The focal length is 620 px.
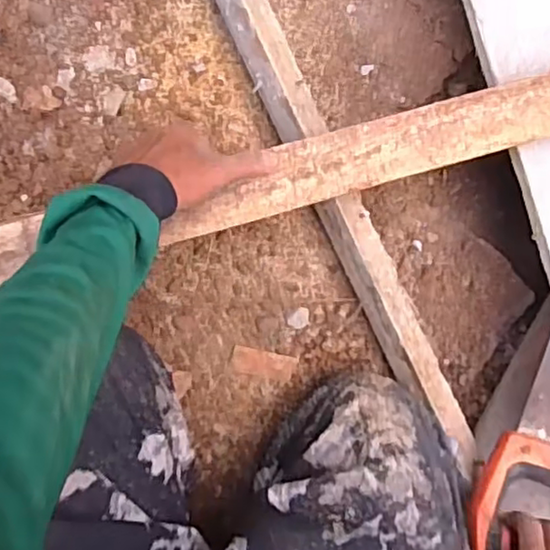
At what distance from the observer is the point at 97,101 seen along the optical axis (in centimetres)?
62.1

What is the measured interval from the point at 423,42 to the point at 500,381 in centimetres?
38.6

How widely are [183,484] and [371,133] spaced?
33.2 cm

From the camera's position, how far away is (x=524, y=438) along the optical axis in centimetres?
62.5

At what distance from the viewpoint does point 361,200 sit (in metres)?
0.65

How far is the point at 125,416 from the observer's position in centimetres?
49.1

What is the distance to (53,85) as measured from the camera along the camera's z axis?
61.4cm

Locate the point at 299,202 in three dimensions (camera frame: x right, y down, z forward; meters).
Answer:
(0.021, -0.067, 0.546)

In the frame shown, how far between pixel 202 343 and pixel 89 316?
10.75 inches

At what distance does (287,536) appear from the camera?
513 millimetres

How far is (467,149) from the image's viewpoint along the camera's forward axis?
1.817 ft

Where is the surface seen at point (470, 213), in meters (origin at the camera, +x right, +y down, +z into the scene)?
(0.223, -0.076, 0.716)

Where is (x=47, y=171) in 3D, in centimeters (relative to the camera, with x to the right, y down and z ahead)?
(-22.6, -10.6, 60.3)

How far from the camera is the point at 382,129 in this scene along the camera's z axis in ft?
1.79

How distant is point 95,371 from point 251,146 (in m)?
0.33

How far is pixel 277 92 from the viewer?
1.935 feet

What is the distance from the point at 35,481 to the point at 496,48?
1.761 ft

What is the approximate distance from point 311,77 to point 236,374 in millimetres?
320
